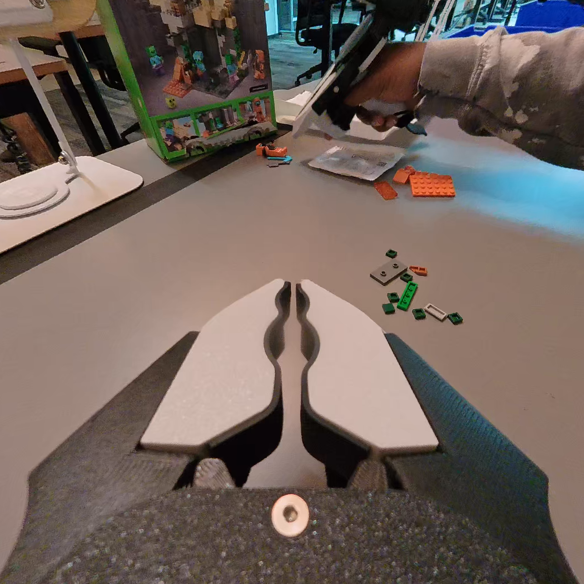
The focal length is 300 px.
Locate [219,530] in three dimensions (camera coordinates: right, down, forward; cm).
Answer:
(-1.1, 3.7, 4.6)

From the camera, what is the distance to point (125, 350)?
8.83 inches

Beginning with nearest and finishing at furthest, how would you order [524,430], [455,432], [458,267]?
[455,432], [524,430], [458,267]

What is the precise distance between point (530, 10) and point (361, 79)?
1157 millimetres

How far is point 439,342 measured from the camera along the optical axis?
0.22 m

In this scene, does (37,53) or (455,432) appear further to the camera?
(37,53)

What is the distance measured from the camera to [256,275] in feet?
0.91

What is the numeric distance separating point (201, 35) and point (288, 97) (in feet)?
1.06

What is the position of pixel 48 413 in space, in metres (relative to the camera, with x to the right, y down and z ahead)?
(-0.154, 0.078, 0.192)

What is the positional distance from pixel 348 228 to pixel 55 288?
28.2 cm

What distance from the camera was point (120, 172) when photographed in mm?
426

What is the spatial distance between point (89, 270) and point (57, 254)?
50mm

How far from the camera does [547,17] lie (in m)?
0.98

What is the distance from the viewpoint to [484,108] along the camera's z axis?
321 mm

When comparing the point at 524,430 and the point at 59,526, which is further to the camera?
the point at 524,430

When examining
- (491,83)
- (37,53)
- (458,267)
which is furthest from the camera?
(37,53)

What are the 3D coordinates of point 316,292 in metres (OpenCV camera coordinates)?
(0.009, 0.000, 0.116)

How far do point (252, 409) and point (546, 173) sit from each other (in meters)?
0.49

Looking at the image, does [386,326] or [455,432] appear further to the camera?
[386,326]

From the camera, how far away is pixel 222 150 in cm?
48.1

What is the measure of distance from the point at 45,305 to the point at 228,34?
398 mm

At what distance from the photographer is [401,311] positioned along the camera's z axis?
0.791 ft

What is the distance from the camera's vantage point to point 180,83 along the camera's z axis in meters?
0.41
